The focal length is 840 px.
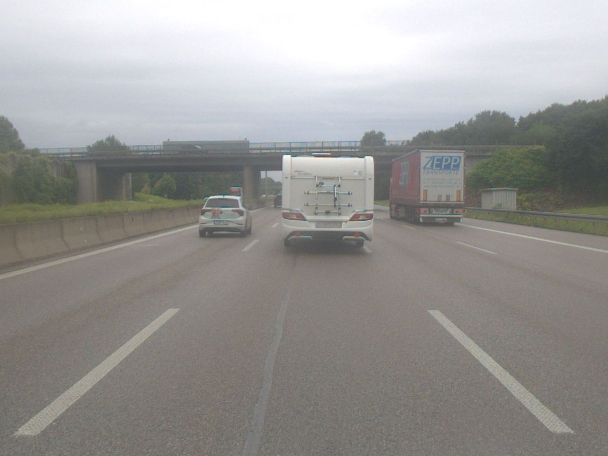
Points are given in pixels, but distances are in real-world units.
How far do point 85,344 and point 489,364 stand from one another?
4.04 meters

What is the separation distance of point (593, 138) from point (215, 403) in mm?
77851

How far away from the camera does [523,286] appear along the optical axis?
48.2ft

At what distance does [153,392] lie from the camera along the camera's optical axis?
6.64 meters

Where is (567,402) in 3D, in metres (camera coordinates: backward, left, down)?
(-6.40, -2.00, 1.26)

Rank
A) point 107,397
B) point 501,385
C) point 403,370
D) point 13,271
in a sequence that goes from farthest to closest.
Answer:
point 13,271
point 403,370
point 501,385
point 107,397

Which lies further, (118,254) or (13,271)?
(118,254)

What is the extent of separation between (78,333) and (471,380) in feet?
14.6

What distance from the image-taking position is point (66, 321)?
10160 mm

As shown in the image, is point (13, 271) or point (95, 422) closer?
point (95, 422)

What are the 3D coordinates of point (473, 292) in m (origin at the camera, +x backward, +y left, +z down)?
(-13.90, -2.80, 1.00)

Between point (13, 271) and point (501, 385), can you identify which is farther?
point (13, 271)

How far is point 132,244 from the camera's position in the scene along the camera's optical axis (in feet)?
84.6

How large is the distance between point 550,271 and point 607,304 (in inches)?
216

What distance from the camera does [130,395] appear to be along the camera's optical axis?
657 centimetres

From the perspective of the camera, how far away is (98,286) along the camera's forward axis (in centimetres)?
1404

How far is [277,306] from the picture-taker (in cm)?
1199

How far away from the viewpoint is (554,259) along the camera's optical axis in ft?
69.5

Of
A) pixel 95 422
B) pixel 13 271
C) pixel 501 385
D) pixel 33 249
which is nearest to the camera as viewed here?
pixel 95 422

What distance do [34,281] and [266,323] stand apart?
625 centimetres

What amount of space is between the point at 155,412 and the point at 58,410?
0.69 metres

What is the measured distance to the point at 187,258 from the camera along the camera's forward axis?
67.3 feet

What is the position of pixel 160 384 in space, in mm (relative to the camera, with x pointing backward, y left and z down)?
(-6926, 1161, 1203)
